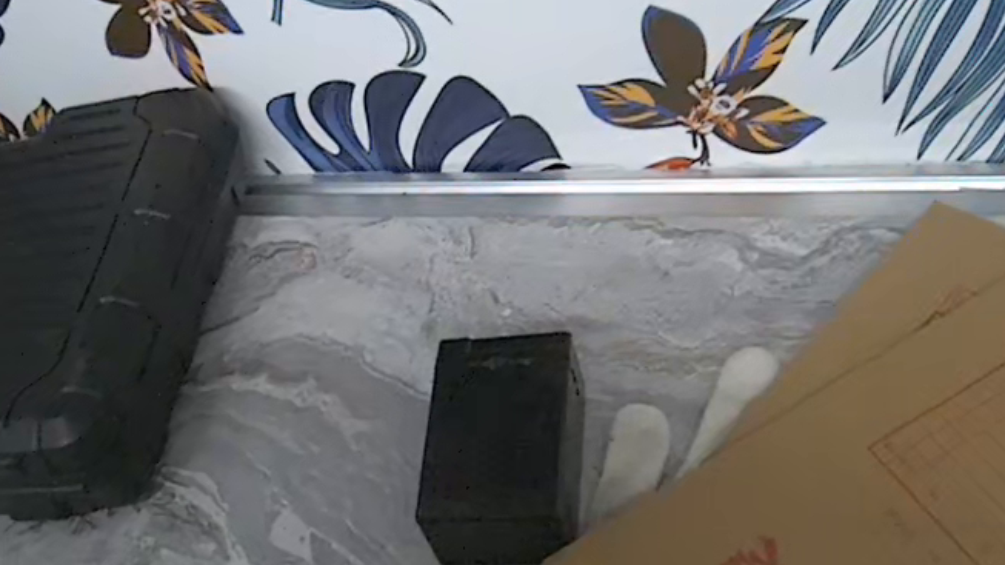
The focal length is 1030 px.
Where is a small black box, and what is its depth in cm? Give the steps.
Pixel: (500, 444)
Edge pixels: (422, 449), (582, 449)
Size in pixels = 582 - 422 = 160 px
True size ~ 7.8 cm
Depth = focal length * true size / size in pixels = 1030 * 7.8 / 160 = 50.2 cm
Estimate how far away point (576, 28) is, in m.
0.596
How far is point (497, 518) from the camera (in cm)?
48.4
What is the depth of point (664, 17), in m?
0.574
